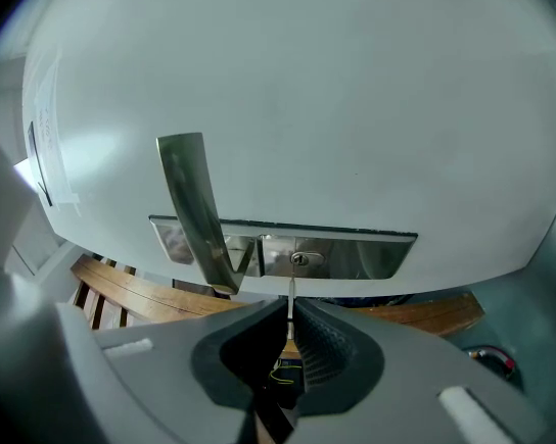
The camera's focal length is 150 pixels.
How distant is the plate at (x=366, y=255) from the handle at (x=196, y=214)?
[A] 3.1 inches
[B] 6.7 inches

[B]

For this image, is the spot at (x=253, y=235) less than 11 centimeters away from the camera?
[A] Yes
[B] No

[B]

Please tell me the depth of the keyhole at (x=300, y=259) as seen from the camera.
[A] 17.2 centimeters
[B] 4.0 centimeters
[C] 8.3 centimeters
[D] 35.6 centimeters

[A]

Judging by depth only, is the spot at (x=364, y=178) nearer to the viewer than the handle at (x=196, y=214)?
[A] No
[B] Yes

[A]

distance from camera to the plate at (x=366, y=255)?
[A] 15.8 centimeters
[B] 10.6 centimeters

[A]

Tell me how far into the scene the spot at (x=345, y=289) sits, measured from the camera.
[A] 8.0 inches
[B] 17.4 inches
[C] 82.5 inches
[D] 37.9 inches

[A]

